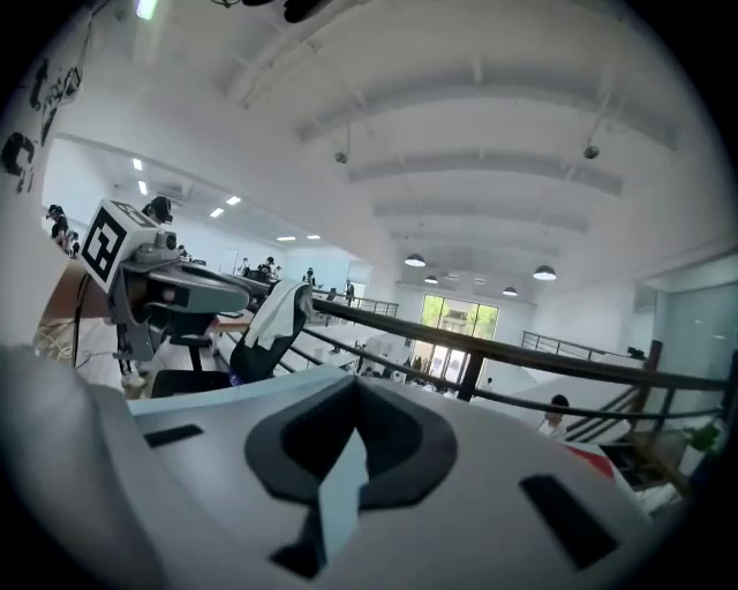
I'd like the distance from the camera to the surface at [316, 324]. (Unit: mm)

4561 mm

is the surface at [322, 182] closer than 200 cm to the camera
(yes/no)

No

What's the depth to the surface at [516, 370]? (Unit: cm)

392.8 cm

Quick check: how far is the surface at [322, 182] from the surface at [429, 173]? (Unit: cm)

223.0 cm

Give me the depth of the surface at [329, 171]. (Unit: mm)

3241 mm

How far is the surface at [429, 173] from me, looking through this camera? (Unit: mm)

3045 mm

